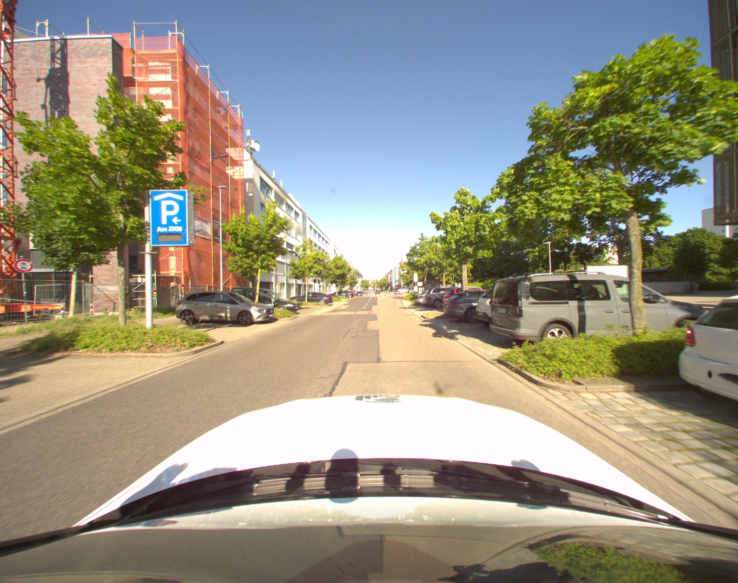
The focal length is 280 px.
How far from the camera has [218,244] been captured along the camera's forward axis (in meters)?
15.6

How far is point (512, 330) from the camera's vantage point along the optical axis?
21.5ft

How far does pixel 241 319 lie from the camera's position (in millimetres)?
12832

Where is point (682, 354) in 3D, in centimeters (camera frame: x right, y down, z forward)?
(395, 82, 353)

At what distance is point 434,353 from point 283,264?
144ft

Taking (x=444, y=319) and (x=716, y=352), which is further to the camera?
(x=444, y=319)

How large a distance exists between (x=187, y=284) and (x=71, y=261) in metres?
10.5

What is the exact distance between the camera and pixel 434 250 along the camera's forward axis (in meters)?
28.0

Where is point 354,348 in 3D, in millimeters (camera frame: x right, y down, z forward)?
(-509, 1504, 7252)

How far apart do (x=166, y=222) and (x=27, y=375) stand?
4.24 m

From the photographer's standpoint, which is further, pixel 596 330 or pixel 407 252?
pixel 407 252

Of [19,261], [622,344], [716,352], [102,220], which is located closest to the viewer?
[716,352]

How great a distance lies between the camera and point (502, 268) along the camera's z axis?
41.7m

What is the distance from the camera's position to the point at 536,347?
525 centimetres

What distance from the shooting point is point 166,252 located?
2076 centimetres

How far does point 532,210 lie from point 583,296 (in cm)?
303

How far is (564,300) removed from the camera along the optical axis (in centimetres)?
637

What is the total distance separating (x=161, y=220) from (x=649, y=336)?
1148 centimetres

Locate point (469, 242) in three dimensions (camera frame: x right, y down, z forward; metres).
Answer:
(5.33, -2.61, 15.37)

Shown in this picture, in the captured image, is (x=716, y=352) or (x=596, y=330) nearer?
(x=716, y=352)

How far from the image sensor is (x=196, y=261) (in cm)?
2179

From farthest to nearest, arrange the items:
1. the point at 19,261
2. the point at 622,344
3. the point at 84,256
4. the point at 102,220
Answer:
the point at 19,261, the point at 84,256, the point at 102,220, the point at 622,344

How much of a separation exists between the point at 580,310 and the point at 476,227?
8879 mm
